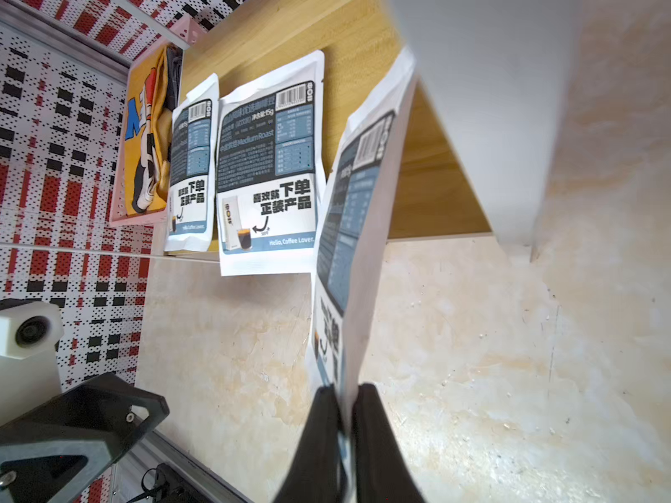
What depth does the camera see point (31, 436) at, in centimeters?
18.8 cm
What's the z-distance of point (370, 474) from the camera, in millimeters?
63 mm
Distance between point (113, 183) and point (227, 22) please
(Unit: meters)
0.590 m
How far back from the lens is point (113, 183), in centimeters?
66.6 cm
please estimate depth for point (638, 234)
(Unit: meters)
0.204 m
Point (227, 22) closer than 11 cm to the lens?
no
